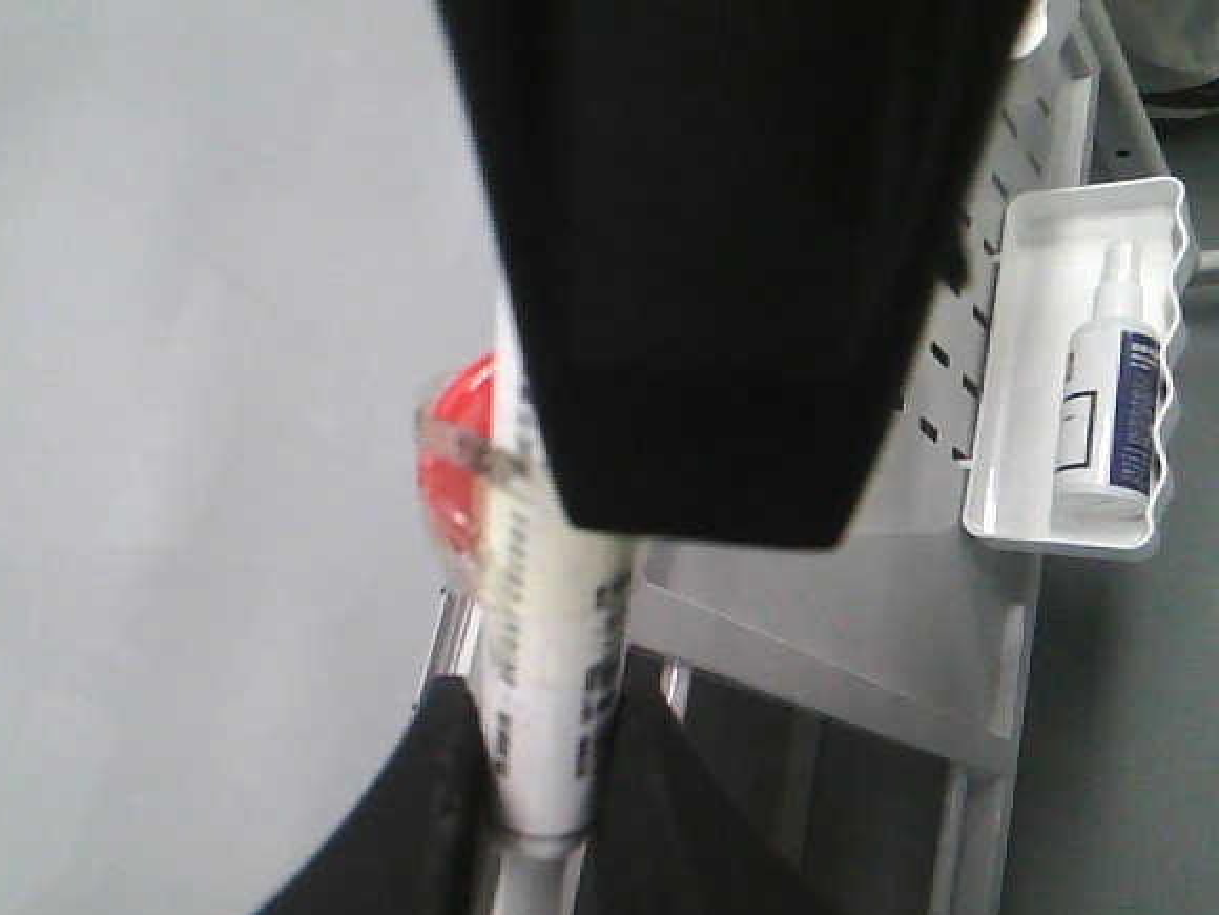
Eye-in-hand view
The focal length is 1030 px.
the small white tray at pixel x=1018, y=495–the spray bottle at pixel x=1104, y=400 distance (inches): 2.4
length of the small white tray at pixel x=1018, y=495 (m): 0.195
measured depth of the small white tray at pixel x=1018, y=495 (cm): 51.6
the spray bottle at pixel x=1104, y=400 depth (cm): 48.6
